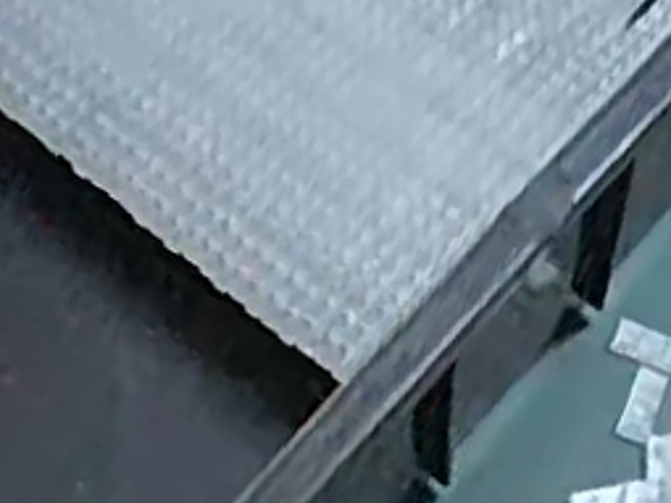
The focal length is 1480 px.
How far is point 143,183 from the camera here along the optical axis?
32.4 centimetres

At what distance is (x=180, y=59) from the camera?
1.112ft

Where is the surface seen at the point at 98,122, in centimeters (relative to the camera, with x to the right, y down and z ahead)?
(-5.3, -2.9, 33.2)

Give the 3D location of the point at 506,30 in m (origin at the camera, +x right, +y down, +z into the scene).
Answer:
(0.039, -0.051, 0.337)

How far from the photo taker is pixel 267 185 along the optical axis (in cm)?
32.0

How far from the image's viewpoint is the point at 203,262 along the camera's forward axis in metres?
0.32

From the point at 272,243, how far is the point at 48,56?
7.3 cm

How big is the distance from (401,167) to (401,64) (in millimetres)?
29

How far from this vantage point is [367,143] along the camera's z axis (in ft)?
1.06

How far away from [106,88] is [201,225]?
4.3 centimetres

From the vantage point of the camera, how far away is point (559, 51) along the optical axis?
333 mm

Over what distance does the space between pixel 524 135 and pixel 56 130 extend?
0.10 meters

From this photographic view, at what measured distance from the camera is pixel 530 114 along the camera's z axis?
324mm

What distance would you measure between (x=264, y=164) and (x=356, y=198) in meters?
0.02

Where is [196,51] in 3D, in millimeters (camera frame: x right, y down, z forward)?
(-32, -46, 340)

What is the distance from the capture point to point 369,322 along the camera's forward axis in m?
0.30

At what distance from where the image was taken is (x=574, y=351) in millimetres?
331

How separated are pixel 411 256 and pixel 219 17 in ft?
0.26
